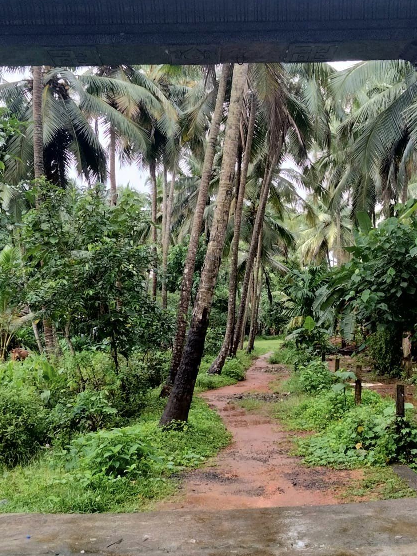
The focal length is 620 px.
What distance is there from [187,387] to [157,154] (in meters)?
15.3

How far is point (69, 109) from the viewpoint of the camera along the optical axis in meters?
20.9

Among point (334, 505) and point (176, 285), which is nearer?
point (334, 505)

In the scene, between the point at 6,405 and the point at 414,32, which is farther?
the point at 6,405

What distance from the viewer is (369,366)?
55.7 ft

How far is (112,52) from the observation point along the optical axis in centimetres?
447

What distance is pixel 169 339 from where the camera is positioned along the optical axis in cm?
1358

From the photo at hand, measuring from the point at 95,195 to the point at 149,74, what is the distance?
48.5 ft

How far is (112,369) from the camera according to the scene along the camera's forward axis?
500 inches

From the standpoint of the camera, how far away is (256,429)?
11518 mm

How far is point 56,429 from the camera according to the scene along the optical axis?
32.2 feet

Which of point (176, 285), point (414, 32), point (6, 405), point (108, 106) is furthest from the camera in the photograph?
point (176, 285)

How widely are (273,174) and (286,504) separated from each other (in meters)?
16.8

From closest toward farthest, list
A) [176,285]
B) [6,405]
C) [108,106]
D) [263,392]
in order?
[6,405] < [263,392] < [108,106] < [176,285]

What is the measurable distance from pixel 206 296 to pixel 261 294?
40.5 meters

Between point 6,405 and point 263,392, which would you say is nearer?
point 6,405

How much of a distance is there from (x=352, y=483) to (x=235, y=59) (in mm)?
5247

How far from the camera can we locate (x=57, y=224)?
10509 millimetres

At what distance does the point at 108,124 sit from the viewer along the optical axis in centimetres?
2289

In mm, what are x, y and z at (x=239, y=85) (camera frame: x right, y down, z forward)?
(533, -3208, 10641)

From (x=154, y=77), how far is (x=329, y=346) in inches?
497

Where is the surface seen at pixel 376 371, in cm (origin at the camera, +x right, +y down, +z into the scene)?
(444, 250, 1613)

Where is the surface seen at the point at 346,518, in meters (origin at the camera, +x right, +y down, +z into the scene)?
(1.22, 2.14, 5.33)
